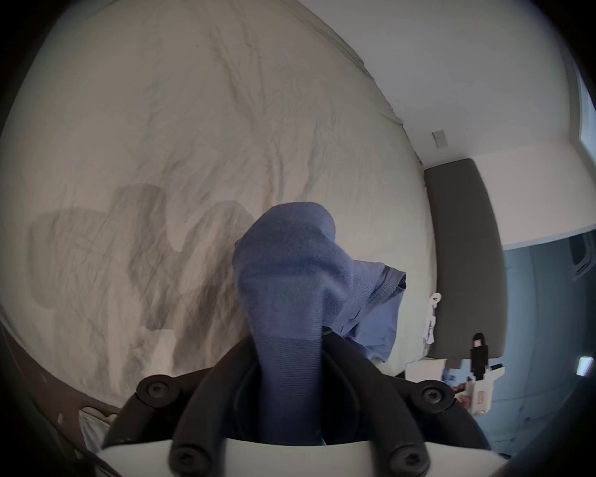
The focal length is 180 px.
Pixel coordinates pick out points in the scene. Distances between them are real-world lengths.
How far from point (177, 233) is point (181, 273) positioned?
1.36 inches

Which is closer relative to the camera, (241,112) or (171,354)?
(171,354)

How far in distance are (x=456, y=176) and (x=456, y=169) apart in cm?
7.8

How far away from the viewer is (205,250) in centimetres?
15.2

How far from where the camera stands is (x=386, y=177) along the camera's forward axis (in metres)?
0.432

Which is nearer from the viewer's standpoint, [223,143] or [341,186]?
[223,143]

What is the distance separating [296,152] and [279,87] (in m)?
0.133

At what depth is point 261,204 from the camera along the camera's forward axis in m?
0.194

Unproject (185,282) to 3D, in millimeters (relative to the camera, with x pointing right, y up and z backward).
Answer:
(-97, -38, -136)

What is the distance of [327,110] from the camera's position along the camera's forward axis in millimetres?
313

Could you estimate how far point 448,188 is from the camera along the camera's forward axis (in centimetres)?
109.4

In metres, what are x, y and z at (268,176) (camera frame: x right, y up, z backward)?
(-0.034, 0.072, -0.205)

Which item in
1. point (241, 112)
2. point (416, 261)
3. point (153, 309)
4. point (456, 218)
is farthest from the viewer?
point (456, 218)

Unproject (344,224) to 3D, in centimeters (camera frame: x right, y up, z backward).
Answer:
(7.1, 2.2, -27.9)

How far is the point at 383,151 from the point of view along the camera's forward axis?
1.524 feet

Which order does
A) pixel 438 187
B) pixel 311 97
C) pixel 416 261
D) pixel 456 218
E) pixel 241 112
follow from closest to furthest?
pixel 241 112 < pixel 311 97 < pixel 416 261 < pixel 456 218 < pixel 438 187

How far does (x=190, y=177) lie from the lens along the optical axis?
15.0 centimetres

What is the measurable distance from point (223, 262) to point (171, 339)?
0.287 ft

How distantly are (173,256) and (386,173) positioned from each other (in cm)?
49.8

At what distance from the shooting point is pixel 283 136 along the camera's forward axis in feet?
0.745

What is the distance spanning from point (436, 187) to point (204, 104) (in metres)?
1.627

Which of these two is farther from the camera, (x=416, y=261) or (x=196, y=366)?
(x=416, y=261)

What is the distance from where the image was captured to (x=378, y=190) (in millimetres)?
383
